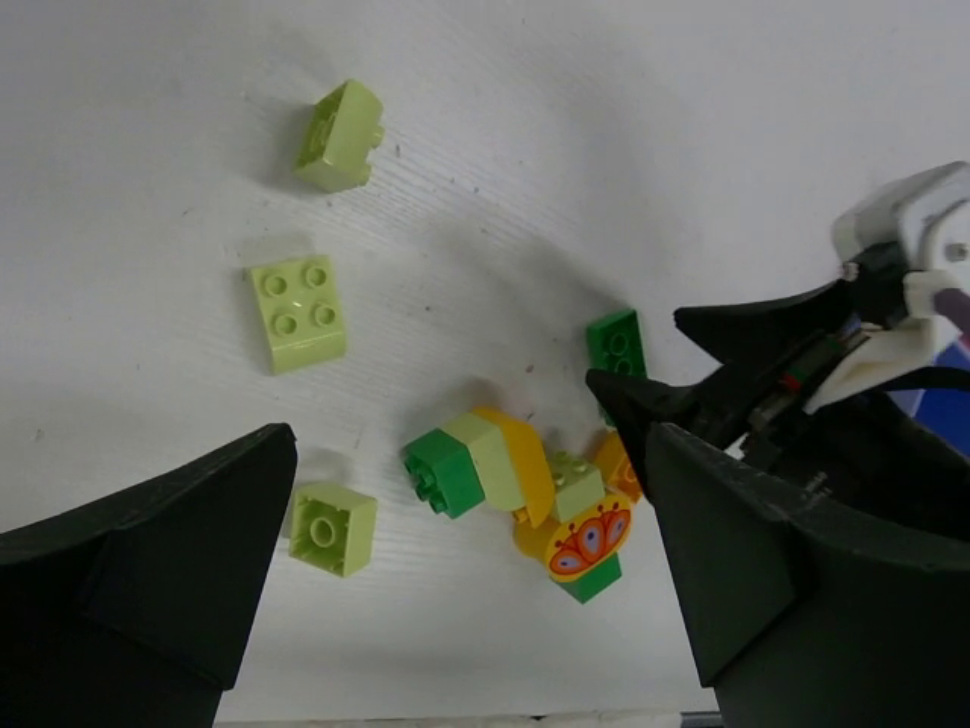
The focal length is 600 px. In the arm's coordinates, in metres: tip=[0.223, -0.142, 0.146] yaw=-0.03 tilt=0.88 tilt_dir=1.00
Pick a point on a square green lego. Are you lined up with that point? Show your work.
Square green lego: pixel (335, 519)
Going straight down, the gripper lands at: (315, 366)
Gap right in the picture: about -0.001 m
Gap up in the picture: about -0.064 m
Picture right, in the arm's axes = (cos(yaw), sin(yaw)) = (cos(-0.03), sin(-0.03)) = (1.000, -0.030)
Picture up, in the arm's axes = (-sin(yaw), cos(yaw)) = (0.030, 1.000)
Move = gap right * picture right + gap up * picture up = -0.001 * (1.000, -0.030) + (-0.064) * (0.030, 1.000) = (-0.003, -0.064) m
Goal = tip + move = (0.223, -0.142) + (-0.003, -0.064) = (0.220, -0.206) m
Distance to move = sqrt((-0.003)^2 + (-0.064)^2) = 0.064 m
Lined up (within 0.02 m)? 0.064 >= 0.02, so no
